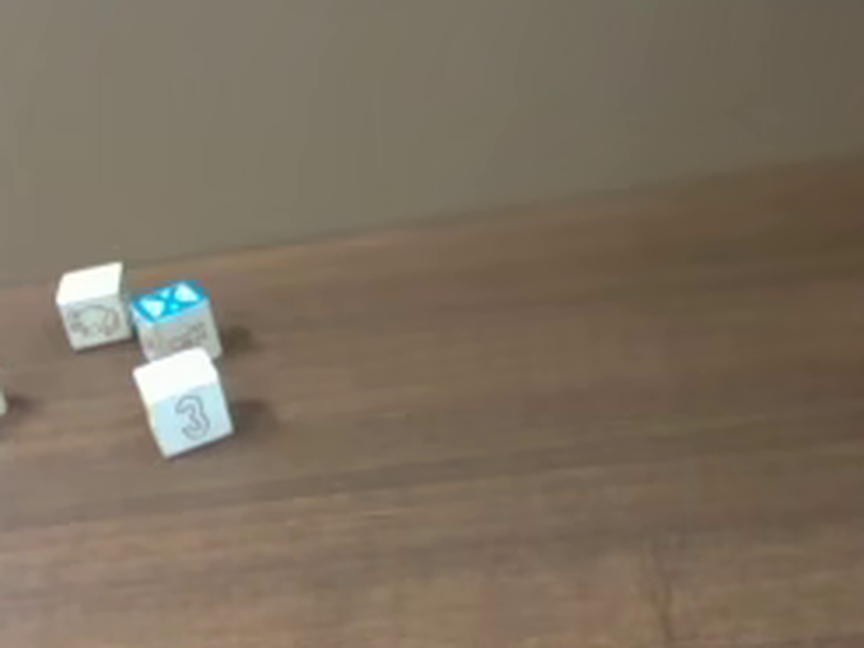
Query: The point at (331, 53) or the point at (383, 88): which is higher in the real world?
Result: The point at (331, 53)
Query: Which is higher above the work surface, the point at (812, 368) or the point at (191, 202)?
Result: The point at (191, 202)
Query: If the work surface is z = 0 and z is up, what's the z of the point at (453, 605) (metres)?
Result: Approximately 0.00 m
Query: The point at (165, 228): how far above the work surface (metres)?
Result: Approximately 0.02 m
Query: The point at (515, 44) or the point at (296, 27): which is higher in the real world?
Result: The point at (296, 27)
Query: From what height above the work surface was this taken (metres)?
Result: Approximately 0.26 m
